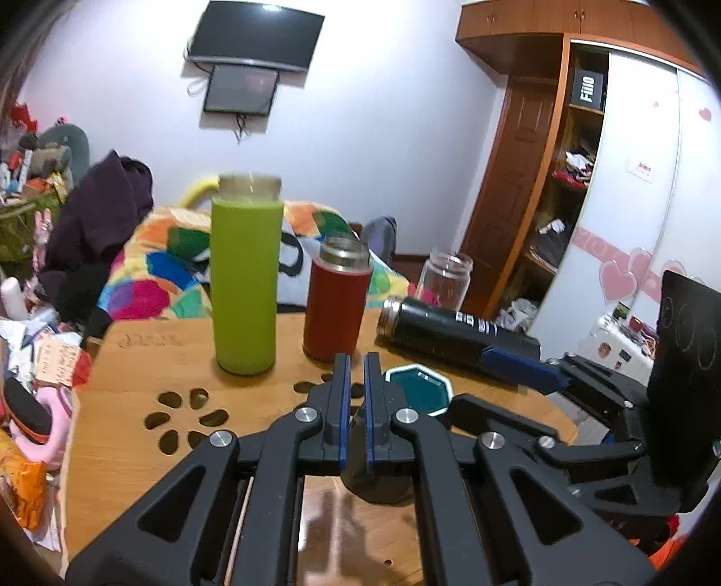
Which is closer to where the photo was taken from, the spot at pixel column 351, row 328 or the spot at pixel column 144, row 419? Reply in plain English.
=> That's the spot at pixel column 144, row 419.
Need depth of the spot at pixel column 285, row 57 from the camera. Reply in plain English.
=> 114.2 cm from the camera.
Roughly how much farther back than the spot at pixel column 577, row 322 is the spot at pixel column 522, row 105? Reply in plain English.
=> By about 64.7 cm.
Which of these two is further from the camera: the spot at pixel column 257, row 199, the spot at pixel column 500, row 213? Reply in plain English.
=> Probably the spot at pixel column 500, row 213.
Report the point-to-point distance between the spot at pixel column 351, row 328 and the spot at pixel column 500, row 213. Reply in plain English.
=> Around 235.4 cm, point to point.
